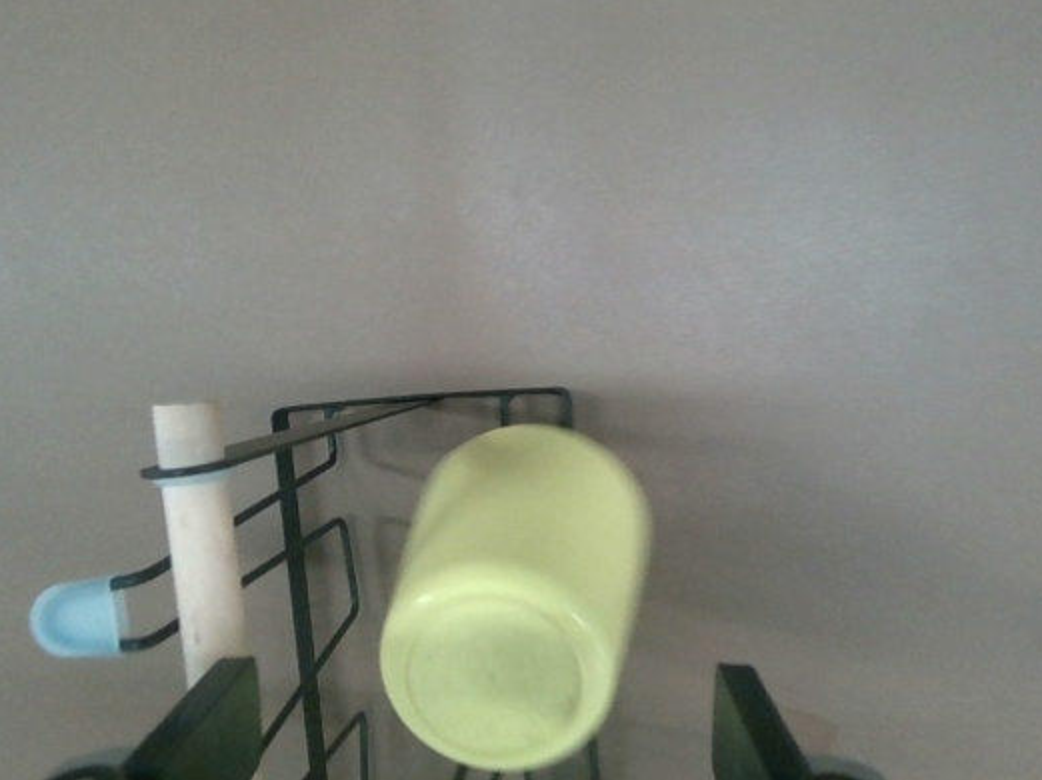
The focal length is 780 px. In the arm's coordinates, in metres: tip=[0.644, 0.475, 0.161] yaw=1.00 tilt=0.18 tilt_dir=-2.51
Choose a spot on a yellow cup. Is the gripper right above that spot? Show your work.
Yellow cup: at (509, 599)
Where the gripper would land: (511, 648)
Gap right in the picture ≈ -0.001 m
Gap up in the picture ≈ 0.012 m
Picture right, in the arm's axes = (cos(yaw), sin(yaw)) = (cos(1.00), sin(1.00)) = (0.540, 0.841)
Picture up, in the arm's axes = (-sin(yaw), cos(yaw)) = (-0.841, 0.540)
Move = gap right × picture right + gap up × picture up = -0.001 × (0.540, 0.841) + 0.012 × (-0.841, 0.540) = (-0.011, 0.006) m
Target = tip + move = (0.644, 0.475) + (-0.011, 0.006) = (0.633, 0.481) m
Distance to move = √((-0.011)² + 0.006²) = 0.013 m
Lined up (within 0.02 m)? 0.013 < 0.02, so yes
